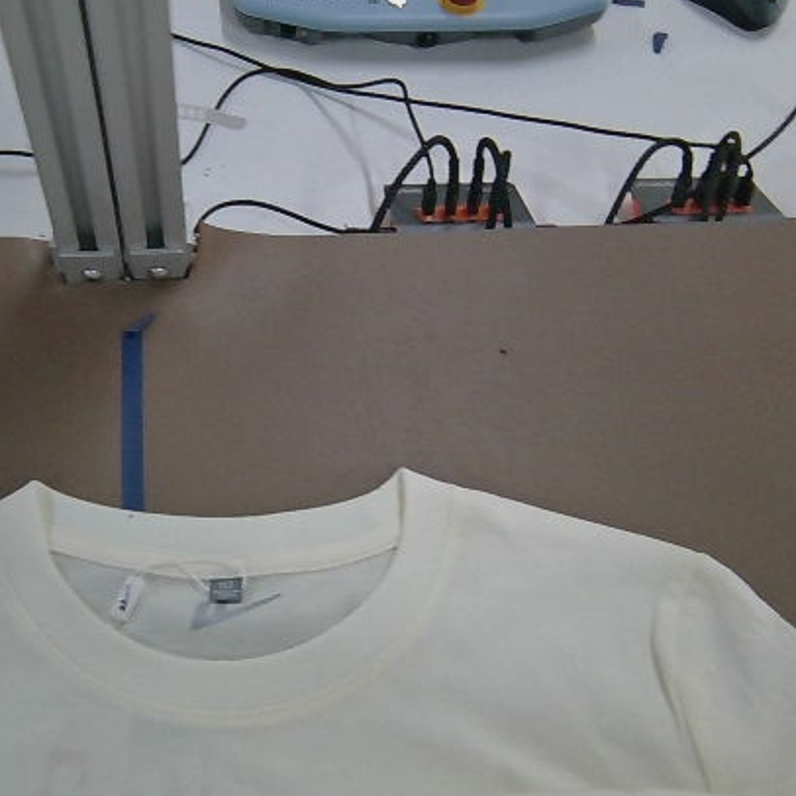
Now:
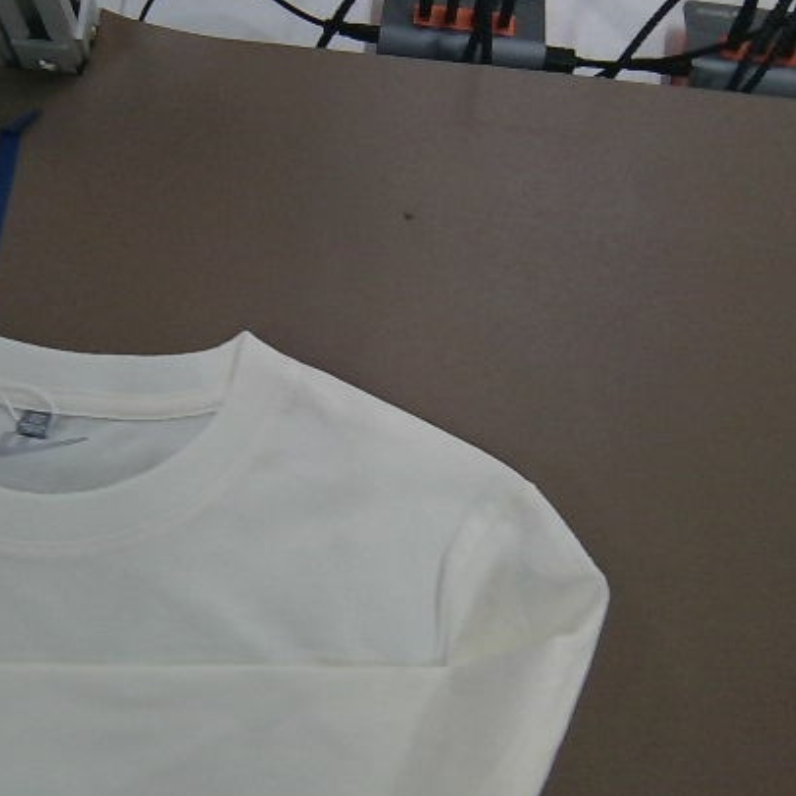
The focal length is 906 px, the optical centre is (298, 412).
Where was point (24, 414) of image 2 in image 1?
[212, 584]
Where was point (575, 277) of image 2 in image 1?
[665, 376]
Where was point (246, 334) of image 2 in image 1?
[403, 471]
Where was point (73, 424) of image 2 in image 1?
[263, 584]
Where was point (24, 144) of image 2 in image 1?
[151, 341]
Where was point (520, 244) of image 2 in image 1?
[610, 357]
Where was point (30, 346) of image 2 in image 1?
[202, 518]
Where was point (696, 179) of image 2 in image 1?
[726, 287]
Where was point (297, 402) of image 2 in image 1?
[469, 524]
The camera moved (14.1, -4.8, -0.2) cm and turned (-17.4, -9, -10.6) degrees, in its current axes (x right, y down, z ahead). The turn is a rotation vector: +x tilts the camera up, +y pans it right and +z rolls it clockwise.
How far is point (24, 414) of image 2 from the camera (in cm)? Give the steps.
Same point in image 1: (212, 584)
Lens distortion: small
With the camera's turn undone = (212, 584) rotated by (17.4, 9, 10.6) degrees = (351, 302)
Shift in x = 351 - 24 = 327 px
Pixels from centre = 351 - 298 = 53 px
Depth = (focal length × move right - pixels from centre × move ahead) / shift = (906 × 14.1 - 53 × (-0.2)) / 327 = (12774.6 - (-10.6)) / 327 = 12785.2 / 327 = 39.1 cm
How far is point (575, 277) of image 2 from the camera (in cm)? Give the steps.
Same point in image 1: (665, 376)
Lens distortion: small
With the camera's turn undone = (665, 376) rotated by (17.4, 9, 10.6) degrees = (896, 168)
Shift in x = 896 - 575 = 321 px
Pixels from centre = 896 - 298 = 598 px
Depth = (focal length × move right - pixels from centre × move ahead) / shift = (906 × 14.1 - 598 × (-0.2)) / 321 = (12774.6 - (-119.6)) / 321 = 12894.2 / 321 = 40.2 cm
